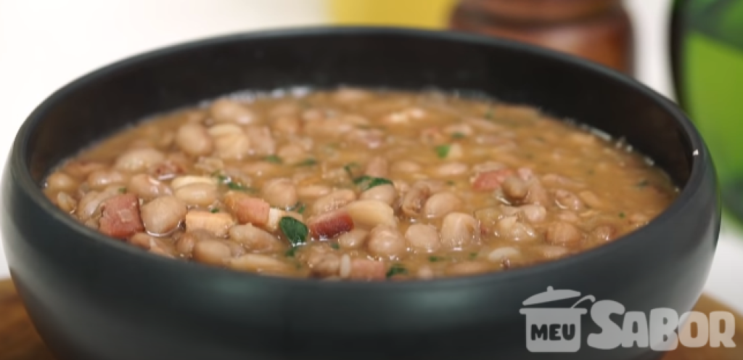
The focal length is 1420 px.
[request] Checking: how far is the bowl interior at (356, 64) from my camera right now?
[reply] 16.3 inches
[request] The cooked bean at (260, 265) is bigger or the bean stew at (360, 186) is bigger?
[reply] the bean stew
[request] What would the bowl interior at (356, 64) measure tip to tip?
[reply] 6.9 inches
